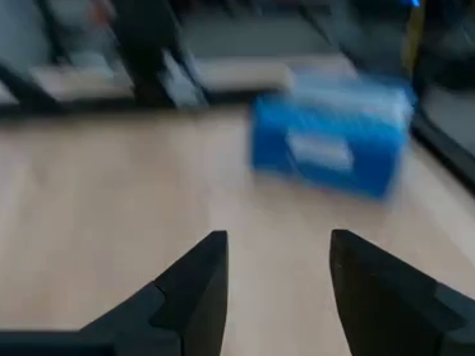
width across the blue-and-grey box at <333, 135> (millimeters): 168
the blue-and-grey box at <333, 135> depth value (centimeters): 43.1
